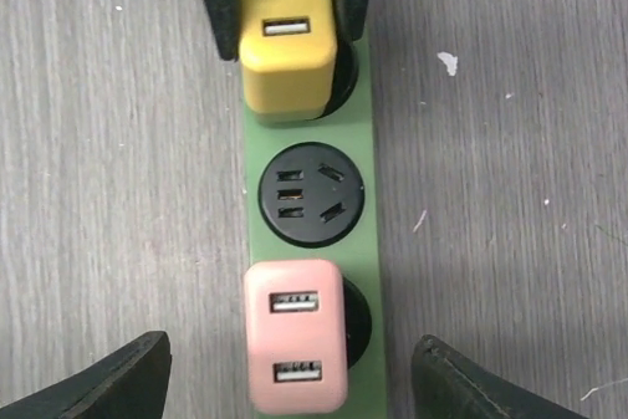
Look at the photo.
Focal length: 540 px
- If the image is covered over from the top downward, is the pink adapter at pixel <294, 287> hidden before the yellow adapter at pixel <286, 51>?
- No.
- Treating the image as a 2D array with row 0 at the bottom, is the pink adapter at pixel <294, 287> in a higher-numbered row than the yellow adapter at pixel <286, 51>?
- No.
